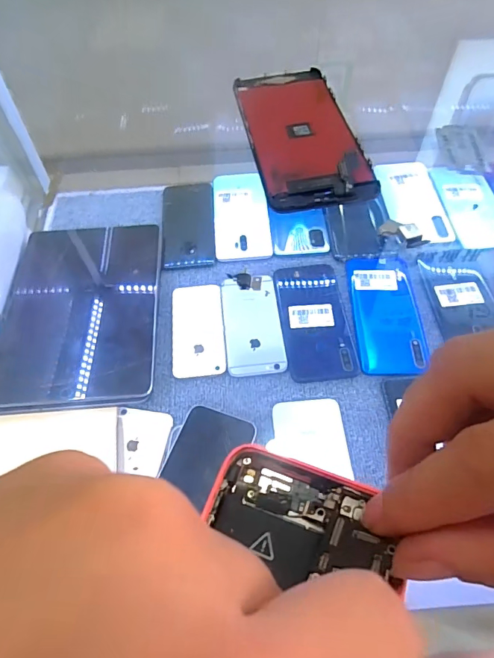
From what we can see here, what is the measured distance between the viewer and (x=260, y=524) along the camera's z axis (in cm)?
12.7

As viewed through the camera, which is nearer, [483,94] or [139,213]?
[139,213]

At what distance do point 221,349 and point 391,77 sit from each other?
57.56 inches

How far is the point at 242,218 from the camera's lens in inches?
22.78

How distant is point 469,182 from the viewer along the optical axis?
0.591 m

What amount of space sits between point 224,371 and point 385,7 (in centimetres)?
148.8

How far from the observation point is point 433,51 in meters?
1.398

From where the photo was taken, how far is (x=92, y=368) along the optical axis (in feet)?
2.341

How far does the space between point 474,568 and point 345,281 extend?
1.462ft

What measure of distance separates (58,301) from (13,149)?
0.228 m

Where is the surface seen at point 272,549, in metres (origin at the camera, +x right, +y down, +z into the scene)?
(0.007, 0.064, 0.123)

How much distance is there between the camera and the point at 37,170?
60.4 centimetres

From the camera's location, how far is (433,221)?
562 mm

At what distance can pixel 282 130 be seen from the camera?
0.766 ft

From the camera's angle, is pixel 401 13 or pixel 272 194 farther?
pixel 401 13

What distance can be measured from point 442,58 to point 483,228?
3.780ft

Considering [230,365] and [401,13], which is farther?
[401,13]

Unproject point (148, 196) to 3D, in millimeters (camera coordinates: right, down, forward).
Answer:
(-144, -193, 616)

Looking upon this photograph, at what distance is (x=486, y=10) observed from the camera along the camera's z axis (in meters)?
1.288

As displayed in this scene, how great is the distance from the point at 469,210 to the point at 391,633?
0.613 m

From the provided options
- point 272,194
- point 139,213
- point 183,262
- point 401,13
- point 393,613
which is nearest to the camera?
point 393,613

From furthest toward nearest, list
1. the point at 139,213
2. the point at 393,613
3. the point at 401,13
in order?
the point at 401,13 > the point at 139,213 > the point at 393,613

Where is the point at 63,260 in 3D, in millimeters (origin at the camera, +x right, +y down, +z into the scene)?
(-295, -110, 679)
